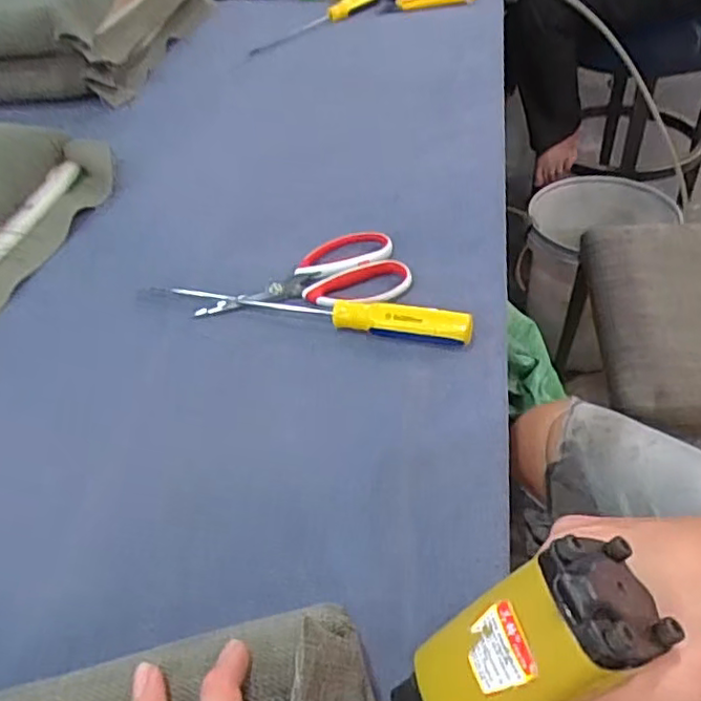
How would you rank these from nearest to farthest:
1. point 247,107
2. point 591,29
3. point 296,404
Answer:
point 296,404 → point 247,107 → point 591,29

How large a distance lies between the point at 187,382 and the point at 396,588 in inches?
9.66

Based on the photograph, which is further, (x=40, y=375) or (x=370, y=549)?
(x=40, y=375)

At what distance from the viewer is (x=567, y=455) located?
0.555 meters

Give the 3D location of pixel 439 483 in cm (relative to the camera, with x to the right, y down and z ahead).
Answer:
(5.9, 8.9, 43.3)

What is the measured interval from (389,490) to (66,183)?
56.5 centimetres

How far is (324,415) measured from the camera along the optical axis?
492mm

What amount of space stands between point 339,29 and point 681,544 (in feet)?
3.662

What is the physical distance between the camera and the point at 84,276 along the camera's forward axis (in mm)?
634

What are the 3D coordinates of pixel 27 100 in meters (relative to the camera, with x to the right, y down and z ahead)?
(-0.507, -0.393, 1.017)

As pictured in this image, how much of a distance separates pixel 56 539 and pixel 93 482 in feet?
0.152

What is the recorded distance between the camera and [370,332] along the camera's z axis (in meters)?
0.538

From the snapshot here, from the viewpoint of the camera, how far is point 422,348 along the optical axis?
0.520 meters

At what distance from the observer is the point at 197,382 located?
529 mm

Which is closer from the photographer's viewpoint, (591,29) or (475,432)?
(475,432)

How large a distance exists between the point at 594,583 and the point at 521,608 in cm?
2.8

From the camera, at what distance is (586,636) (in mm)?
210

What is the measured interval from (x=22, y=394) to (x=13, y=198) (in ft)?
1.035

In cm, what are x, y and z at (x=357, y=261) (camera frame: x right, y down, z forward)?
(0.6, -8.3, 60.3)

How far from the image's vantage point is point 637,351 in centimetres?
92.3

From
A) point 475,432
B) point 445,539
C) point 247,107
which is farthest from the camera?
point 247,107

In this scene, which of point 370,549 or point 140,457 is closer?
point 370,549

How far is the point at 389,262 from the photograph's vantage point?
0.596 metres
